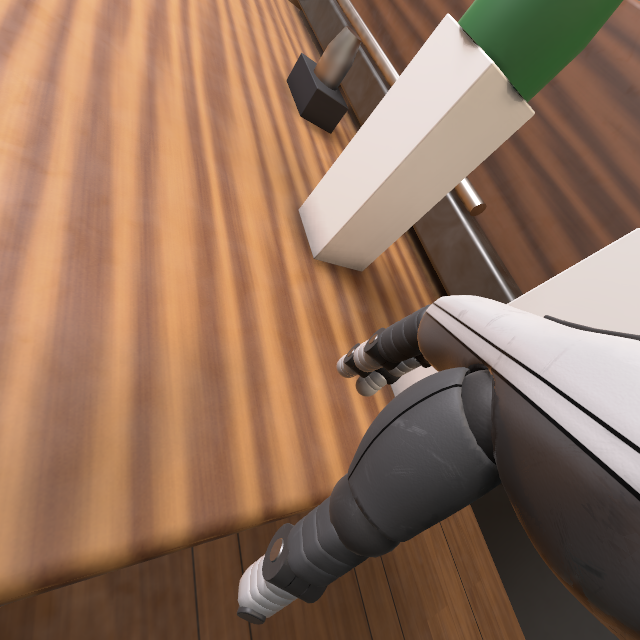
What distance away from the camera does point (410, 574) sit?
1.267 metres

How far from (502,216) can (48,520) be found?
0.725m

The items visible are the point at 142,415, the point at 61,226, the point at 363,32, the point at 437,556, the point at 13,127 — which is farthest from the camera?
the point at 437,556

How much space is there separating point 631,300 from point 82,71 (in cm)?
55.8

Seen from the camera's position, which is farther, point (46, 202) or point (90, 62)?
point (90, 62)

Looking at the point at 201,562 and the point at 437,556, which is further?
the point at 437,556

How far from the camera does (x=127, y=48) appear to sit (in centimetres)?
44.7

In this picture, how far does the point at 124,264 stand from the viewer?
0.932 feet

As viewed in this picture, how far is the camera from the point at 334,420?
1.082 feet

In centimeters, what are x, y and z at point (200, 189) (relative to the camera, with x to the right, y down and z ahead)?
(-13.4, -14.7, 38.8)

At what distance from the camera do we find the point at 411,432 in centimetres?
8.2

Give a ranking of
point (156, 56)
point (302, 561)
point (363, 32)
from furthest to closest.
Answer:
point (363, 32) → point (156, 56) → point (302, 561)

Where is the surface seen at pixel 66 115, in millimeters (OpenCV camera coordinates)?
(-242, -195, 330)

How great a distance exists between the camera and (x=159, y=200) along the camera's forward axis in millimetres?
343

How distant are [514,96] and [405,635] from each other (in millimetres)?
1493

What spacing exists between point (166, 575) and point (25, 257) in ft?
3.063

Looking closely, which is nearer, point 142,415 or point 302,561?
point 302,561

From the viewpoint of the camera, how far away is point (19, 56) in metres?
0.333

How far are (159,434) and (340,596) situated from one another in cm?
116.8

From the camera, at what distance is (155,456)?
0.226 metres

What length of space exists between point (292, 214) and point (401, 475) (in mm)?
436

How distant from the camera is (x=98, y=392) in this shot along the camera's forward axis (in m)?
0.225

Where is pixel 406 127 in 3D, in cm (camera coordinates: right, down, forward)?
(8.7, -19.3, 34.7)
